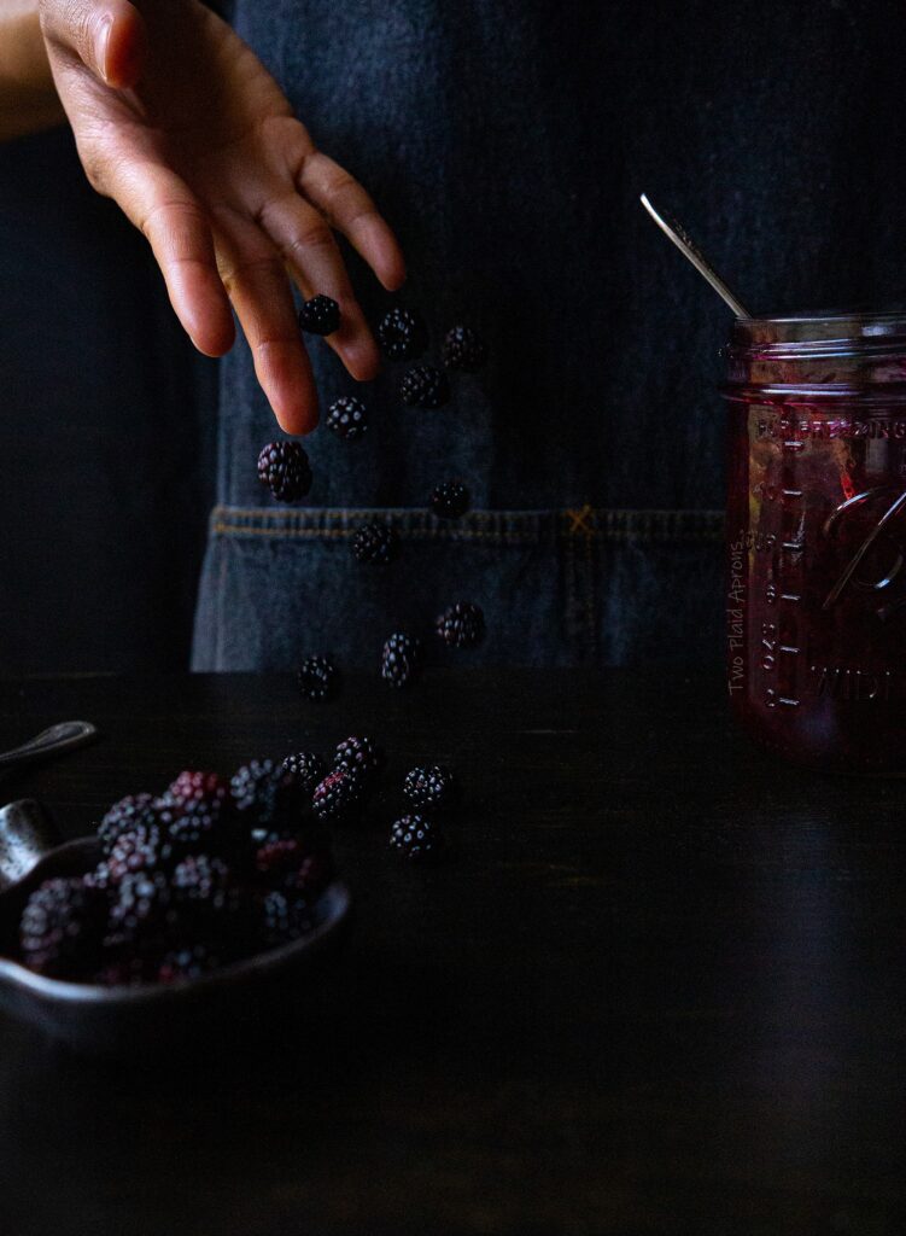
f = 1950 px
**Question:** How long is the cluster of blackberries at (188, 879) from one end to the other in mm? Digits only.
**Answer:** 95

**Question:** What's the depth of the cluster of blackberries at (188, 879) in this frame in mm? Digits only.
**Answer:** 559

